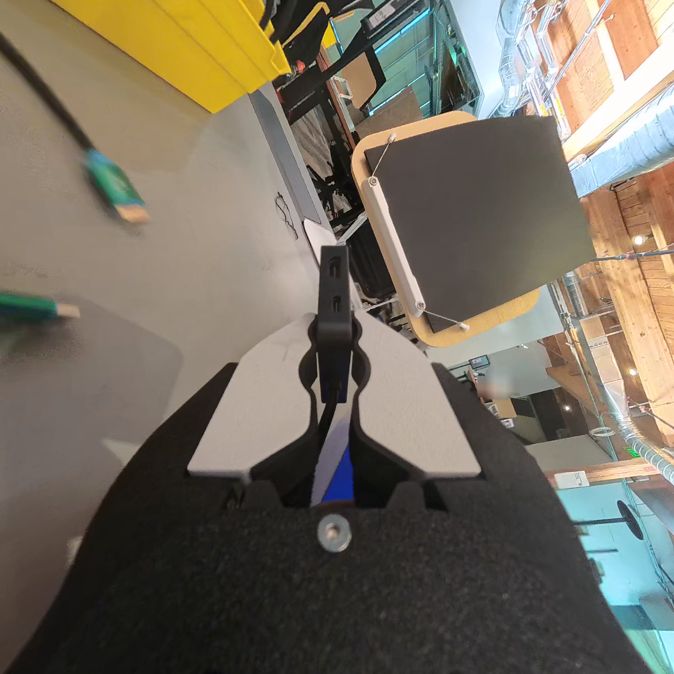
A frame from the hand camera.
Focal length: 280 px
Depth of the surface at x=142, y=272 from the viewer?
Around 18.1 centimetres.
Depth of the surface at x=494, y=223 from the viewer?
Around 45.9 centimetres.
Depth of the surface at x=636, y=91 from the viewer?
Around 244.6 centimetres.
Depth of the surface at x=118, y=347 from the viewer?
Around 15.3 centimetres.
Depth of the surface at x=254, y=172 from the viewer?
Around 38.4 centimetres.
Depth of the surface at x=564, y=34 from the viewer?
Around 367.9 centimetres.
